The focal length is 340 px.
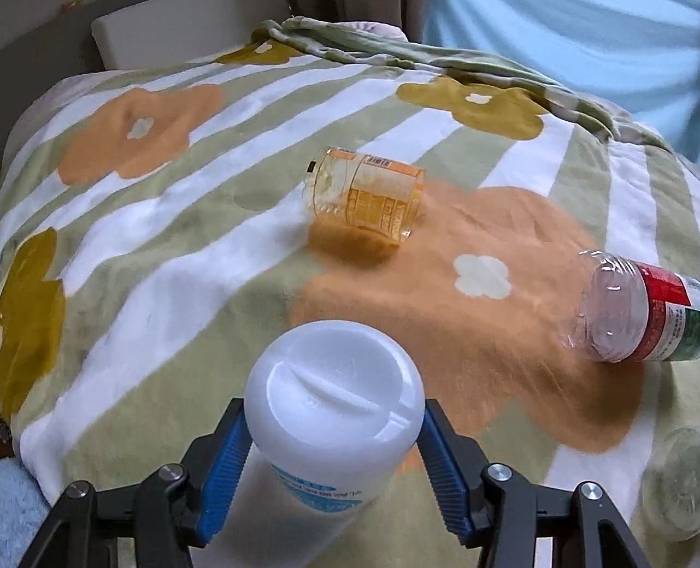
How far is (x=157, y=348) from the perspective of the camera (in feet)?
0.597

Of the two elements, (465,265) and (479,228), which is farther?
(479,228)

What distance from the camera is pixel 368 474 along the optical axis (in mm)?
85

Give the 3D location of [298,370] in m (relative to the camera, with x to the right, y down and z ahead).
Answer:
(-0.016, 0.027, 0.102)

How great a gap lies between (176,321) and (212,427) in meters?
0.078

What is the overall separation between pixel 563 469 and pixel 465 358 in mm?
84

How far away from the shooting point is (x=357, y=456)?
8.4 cm

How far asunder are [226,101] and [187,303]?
429mm

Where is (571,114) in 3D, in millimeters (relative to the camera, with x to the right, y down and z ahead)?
(370, -293, 421)

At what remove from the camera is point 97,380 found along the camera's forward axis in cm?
16.3

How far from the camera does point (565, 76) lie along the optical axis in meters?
0.710

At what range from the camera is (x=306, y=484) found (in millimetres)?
88

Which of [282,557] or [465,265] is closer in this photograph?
[282,557]

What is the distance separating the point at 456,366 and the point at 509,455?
0.190 ft

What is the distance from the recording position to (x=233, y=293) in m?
0.209

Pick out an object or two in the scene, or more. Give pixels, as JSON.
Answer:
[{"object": "red-and-green label", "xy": [674, 319]}]

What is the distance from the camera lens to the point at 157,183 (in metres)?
0.338
